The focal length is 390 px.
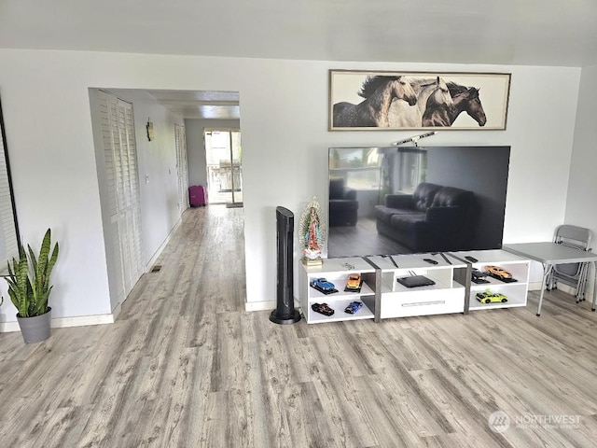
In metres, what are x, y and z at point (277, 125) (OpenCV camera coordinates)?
(-0.18, -0.82, 3.22)

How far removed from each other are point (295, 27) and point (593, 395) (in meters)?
2.79

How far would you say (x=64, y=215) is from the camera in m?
3.03

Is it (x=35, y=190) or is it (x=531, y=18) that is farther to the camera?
(x=35, y=190)

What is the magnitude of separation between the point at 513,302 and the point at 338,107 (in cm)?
233

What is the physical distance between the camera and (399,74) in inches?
129

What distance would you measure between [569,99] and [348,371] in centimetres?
325

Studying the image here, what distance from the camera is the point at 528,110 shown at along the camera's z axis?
11.7ft

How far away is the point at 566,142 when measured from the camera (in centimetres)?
369

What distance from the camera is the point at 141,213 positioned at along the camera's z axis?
445 centimetres

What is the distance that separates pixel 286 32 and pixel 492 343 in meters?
2.61

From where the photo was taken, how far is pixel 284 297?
320 centimetres

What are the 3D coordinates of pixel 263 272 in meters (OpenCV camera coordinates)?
(-0.31, 0.43, 3.46)

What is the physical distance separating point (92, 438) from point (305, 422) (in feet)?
3.54

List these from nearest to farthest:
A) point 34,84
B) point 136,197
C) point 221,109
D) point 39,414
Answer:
1. point 39,414
2. point 34,84
3. point 136,197
4. point 221,109

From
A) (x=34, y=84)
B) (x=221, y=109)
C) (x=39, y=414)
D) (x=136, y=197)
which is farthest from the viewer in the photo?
(x=221, y=109)

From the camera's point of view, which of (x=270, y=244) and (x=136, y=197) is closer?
(x=270, y=244)

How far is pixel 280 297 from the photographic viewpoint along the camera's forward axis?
3211mm

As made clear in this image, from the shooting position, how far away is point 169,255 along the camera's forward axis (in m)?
5.34

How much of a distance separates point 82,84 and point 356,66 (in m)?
2.15

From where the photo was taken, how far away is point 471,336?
297cm

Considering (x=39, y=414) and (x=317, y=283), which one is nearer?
(x=39, y=414)

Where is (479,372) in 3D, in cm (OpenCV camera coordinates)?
(117, 96, 248)
